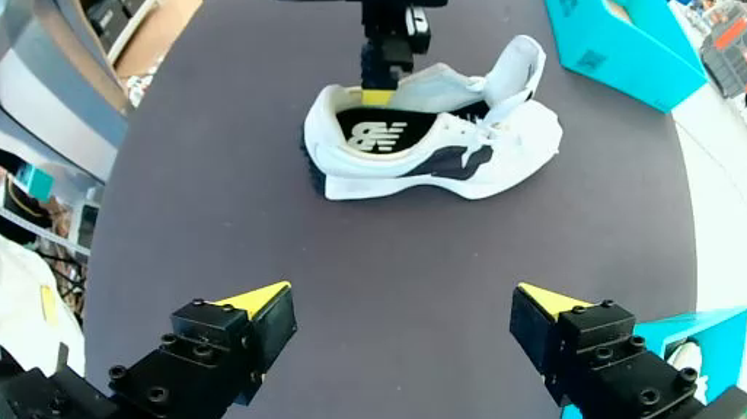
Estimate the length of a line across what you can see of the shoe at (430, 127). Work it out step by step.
Actual span: about 12.2 cm
Edges: (417, 75), (447, 189)
Apparent span = sqrt((447 - 417)^2 + (189 - 75)^2) = 118 px
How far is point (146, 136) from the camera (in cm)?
30.7
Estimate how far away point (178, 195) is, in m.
0.292
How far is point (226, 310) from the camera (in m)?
0.074
